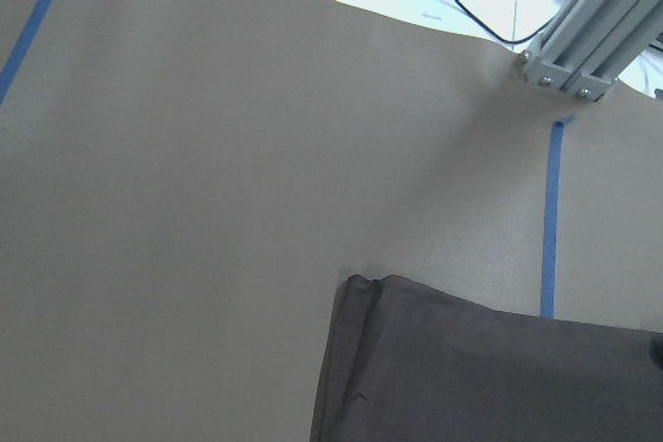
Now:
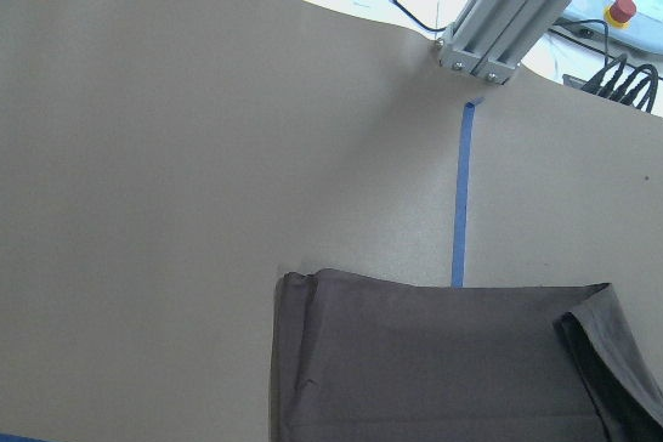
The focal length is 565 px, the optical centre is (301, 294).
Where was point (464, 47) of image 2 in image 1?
[554, 61]
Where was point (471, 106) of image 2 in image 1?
[560, 125]
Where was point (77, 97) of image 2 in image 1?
[133, 117]
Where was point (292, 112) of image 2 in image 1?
[361, 132]
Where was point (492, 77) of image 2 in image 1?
[584, 93]
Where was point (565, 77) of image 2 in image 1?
[657, 92]
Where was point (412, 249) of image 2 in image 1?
[494, 285]
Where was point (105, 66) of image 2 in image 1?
[163, 84]
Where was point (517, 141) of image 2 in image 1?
[613, 164]
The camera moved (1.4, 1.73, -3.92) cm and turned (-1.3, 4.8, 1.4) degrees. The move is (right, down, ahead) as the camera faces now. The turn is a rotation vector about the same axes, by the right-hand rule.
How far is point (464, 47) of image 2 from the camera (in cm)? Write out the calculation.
In image 1: (554, 61)
Lens distortion: small
Corrected for the turn = (554, 61) rotated by (1.3, -4.8, -1.4) degrees = (496, 48)
Parallax in x = 496 - 464 = 32 px
Pixels from centre = 496 - 301 = 195 px
Depth = (focal length * move right - pixels from centre * move ahead) / parallax = (565 * 1.4 - 195 * (-3.92)) / 32 = (791 - (-764.4)) / 32 = 1555.4 / 32 = 48.6 cm
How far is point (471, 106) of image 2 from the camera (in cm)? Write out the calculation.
In image 1: (560, 125)
Lens distortion: small
Corrected for the turn = (560, 125) rotated by (1.3, -4.8, -1.4) degrees = (502, 111)
Parallax in x = 502 - 471 = 31 px
Pixels from centre = 502 - 301 = 201 px
Depth = (focal length * move right - pixels from centre * move ahead) / parallax = (565 * 1.4 - 201 * (-3.92)) / 31 = (791 - (-787.92)) / 31 = 1578.92 / 31 = 50.9 cm
